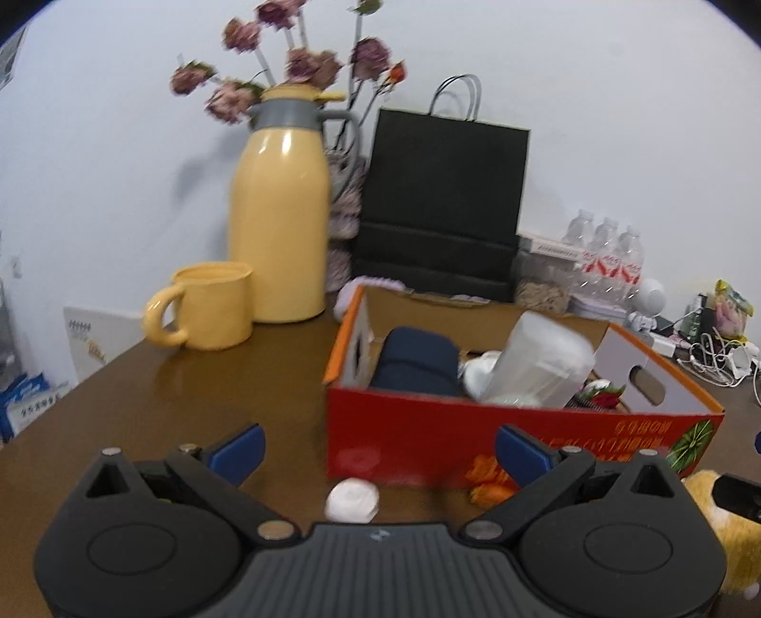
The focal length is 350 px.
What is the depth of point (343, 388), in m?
0.177
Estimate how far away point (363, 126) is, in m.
0.569
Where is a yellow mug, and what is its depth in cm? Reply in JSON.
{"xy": [209, 304], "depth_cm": 32.9}
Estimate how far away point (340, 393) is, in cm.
17.7
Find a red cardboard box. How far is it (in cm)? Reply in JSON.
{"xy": [412, 436], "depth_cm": 18.7}
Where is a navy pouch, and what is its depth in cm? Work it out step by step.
Location: (413, 362)
Endpoints: (379, 357), (458, 365)
Apparent size = sqrt((458 - 379)**2 + (365 - 357)**2) = 79 px
Actual size ~ 6.8 cm
Distance = focal length * actual size / apparent size = 350 * 6.8 / 79 = 30.1 cm
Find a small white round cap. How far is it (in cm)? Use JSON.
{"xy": [352, 499], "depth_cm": 18.1}
